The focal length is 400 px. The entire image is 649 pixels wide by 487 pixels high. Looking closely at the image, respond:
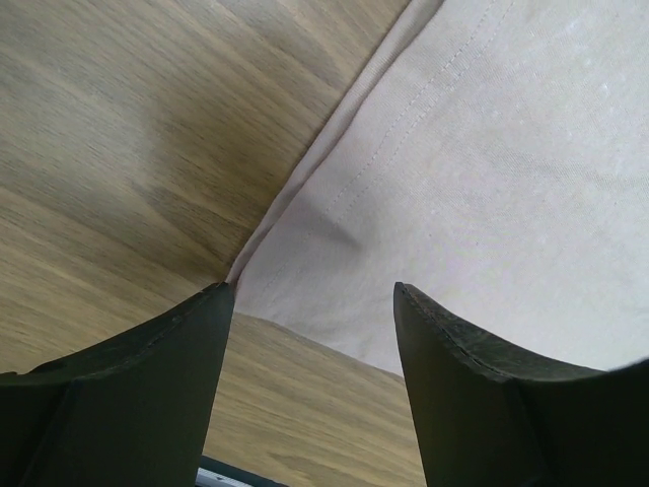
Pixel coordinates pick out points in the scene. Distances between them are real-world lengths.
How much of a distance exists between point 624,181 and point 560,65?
0.07 meters

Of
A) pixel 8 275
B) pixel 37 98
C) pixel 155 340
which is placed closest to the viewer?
pixel 155 340

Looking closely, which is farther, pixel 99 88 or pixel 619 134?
pixel 619 134

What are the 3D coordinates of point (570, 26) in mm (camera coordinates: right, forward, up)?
(88, 143, 81)

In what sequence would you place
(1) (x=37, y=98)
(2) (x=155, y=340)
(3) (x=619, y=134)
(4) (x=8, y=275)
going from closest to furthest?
(2) (x=155, y=340) < (1) (x=37, y=98) < (4) (x=8, y=275) < (3) (x=619, y=134)

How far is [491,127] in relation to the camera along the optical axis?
6.04 inches

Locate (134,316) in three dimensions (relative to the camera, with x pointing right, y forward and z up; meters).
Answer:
(-0.078, 0.160, -0.027)

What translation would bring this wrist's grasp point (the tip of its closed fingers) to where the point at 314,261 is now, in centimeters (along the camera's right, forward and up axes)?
(0.1, 1.5, 1.1)

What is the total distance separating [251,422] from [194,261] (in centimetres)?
9.5

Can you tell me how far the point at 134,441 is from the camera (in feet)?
0.25

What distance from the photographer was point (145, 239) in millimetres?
147

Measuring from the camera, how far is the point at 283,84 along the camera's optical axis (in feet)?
0.44

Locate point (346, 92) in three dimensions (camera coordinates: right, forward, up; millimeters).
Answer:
(7, 139, 55)

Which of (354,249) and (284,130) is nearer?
(284,130)

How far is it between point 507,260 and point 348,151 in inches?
3.73

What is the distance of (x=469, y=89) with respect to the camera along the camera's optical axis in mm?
145

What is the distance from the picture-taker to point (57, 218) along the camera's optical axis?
5.42 inches

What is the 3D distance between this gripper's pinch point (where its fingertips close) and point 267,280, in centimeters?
2.4

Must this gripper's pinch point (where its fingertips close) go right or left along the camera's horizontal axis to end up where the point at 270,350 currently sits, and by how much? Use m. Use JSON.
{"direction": "left", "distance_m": 0.020}

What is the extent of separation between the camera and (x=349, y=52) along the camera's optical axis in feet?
0.44

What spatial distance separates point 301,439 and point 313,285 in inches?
3.81

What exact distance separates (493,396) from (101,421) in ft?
0.21

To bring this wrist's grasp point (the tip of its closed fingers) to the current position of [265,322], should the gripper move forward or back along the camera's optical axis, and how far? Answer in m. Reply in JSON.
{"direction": "forward", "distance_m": 0.025}

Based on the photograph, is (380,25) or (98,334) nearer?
(380,25)

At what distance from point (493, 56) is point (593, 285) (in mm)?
132

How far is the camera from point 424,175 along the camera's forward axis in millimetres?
157

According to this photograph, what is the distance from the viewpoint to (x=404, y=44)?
0.441 ft
